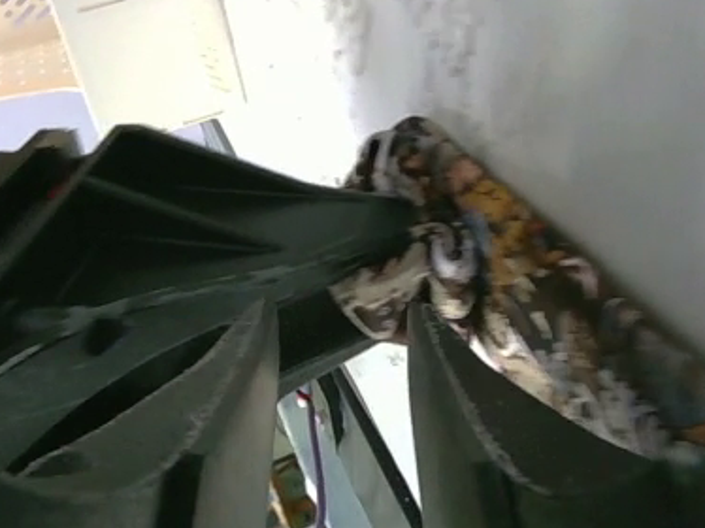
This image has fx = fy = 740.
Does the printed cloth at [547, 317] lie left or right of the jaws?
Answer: Right
